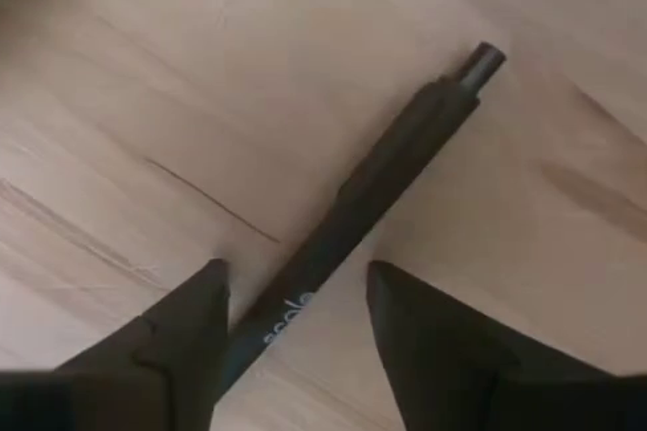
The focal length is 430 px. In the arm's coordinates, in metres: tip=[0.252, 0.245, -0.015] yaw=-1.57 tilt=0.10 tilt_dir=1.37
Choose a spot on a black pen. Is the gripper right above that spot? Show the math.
Black pen: at (353, 218)
Where the gripper would land: (305, 275)
Gap right in the image ~ 0.010 m
Gap up in the image ~ 0.020 m
Image right, in the arm's axes = (cos(yaw), sin(yaw)) = (cos(-1.57), sin(-1.57)) = (0.001, -1.000)
Image up, in the arm's axes = (-sin(yaw), cos(yaw)) = (1.000, 0.001)
Move = gap right * image right + gap up * image up = 0.010 * (0.001, -1.000) + 0.020 * (1.000, 0.001) = (0.020, -0.010) m
Goal = tip + move = (0.252, 0.245) + (0.020, -0.010) = (0.272, 0.235) m
Length of the move = sqrt(0.020**2 + (-0.010)**2) = 0.022 m
Lined up (within 0.02 m)? 0.022 >= 0.02, so no
